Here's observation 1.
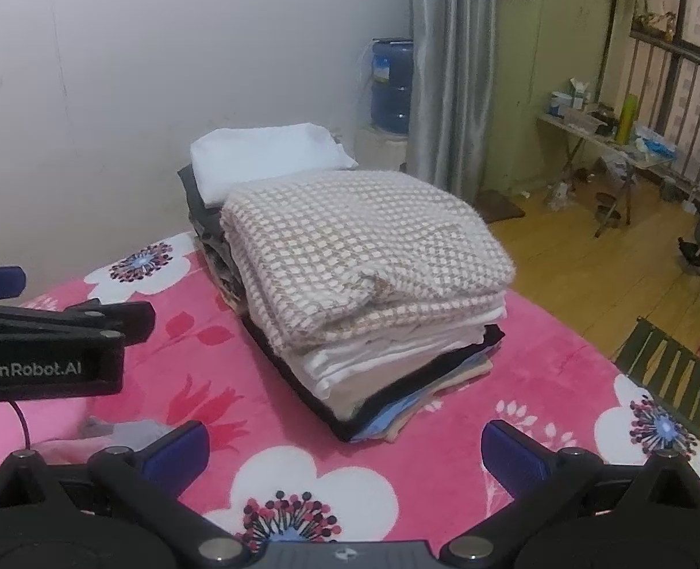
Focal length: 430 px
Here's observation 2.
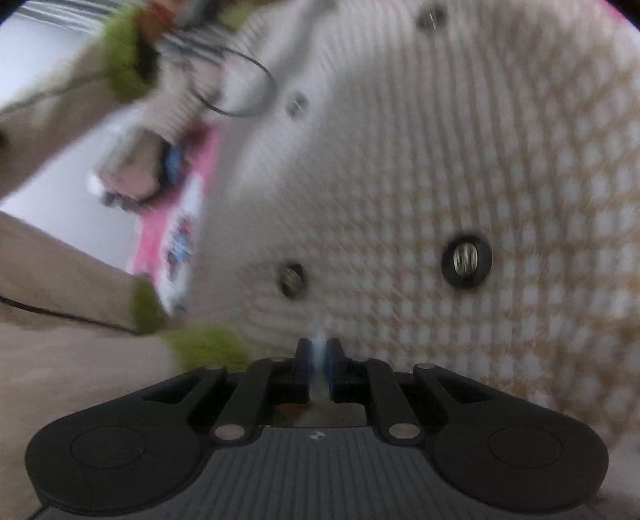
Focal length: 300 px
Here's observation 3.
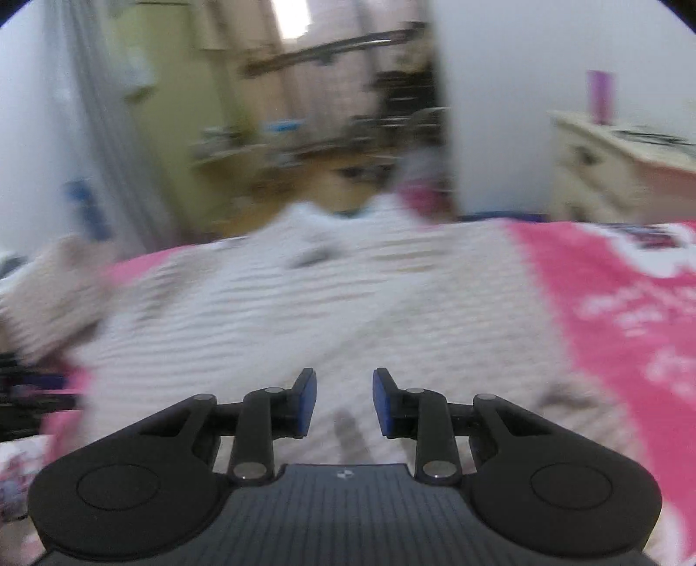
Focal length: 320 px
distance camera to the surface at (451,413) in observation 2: 0.06m
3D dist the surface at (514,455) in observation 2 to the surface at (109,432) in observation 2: 0.09m
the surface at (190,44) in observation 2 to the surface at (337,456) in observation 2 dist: 1.88m
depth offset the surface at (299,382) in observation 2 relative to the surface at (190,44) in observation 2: -1.08m
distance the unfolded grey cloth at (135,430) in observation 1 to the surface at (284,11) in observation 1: 1.31m
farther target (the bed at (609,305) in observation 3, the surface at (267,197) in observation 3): the surface at (267,197) in observation 3
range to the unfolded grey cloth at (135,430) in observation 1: 0.42m
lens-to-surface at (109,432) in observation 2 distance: 0.05m
